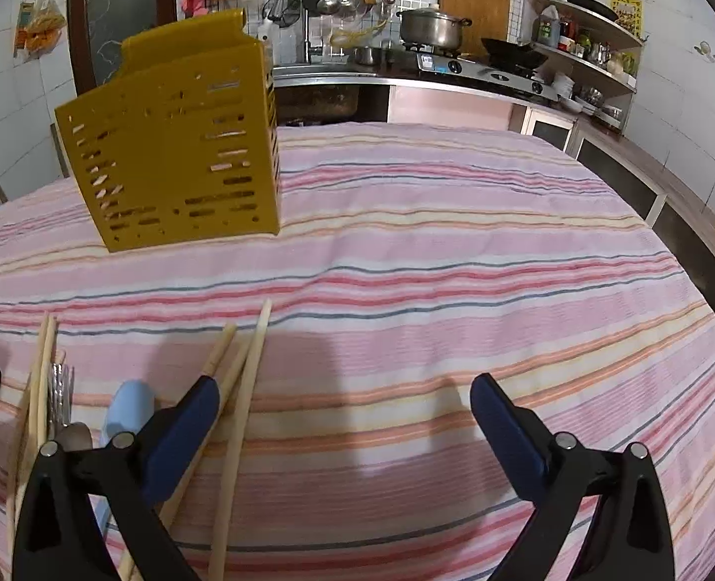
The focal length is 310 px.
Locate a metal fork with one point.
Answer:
[61, 393]

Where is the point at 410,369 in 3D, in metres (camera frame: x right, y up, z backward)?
(0.025, -0.037, -0.139)

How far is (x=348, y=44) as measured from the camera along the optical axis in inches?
41.10

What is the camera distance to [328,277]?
0.566 ft

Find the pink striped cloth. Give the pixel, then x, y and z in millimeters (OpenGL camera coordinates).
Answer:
(442,258), at (54, 20, -190)

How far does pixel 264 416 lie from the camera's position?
0.119 metres

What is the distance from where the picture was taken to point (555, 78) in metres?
1.188

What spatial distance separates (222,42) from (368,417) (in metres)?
0.266

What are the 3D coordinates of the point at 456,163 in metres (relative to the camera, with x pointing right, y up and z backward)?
(0.105, 0.132, -0.291)

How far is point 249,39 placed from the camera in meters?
0.161

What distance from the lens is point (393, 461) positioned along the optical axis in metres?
0.110

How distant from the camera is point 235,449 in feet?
0.352

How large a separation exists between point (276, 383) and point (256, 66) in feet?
0.540

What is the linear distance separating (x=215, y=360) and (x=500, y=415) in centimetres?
12.4

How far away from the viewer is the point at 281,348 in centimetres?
14.2

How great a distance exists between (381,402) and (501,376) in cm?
6.2

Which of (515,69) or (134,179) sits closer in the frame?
(134,179)

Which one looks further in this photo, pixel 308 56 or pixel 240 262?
pixel 308 56

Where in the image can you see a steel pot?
(429, 27)

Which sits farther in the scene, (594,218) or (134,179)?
(594,218)
